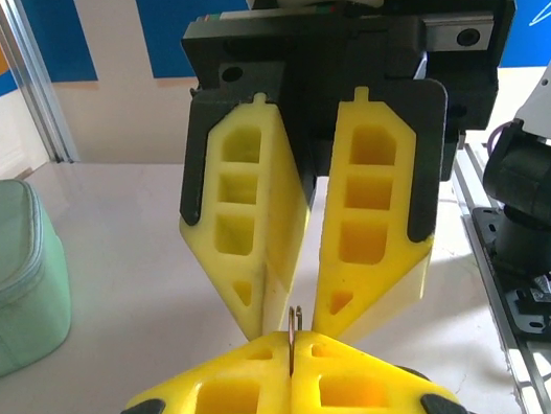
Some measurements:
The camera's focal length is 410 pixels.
Pick the nearer of the point at (262, 283) and the point at (59, 37). Answer: point at (262, 283)
How far does the point at (396, 74) lie from the point of view of this shot in cm? Digits only. Answer: 10.4
I'm checking: the point at (2, 332) further than 62 centimeters from the camera? (yes/no) Answer: No.
I'm trying to figure out if the point at (311, 182) or the point at (224, 61) is closer to the camera. Which? Answer: point at (224, 61)
The point at (396, 74) is how far from the point at (59, 37) in cm? Digits only. Answer: 79.0
What is the distance between the point at (262, 283) and the point at (198, 68), measured point to point in cm? Digits only. Answer: 7.2
Is the point at (198, 68) more than 7 centimeters from where the picture was taken? (yes/no) Answer: Yes.
How far are the point at (311, 182) and the point at (224, 61) from each other in cm? Digits only. Answer: 5.4
